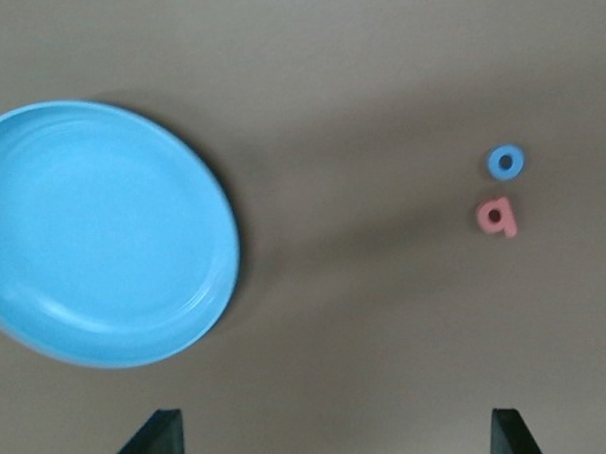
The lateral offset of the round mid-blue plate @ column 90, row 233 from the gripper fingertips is 19 centimeters left.
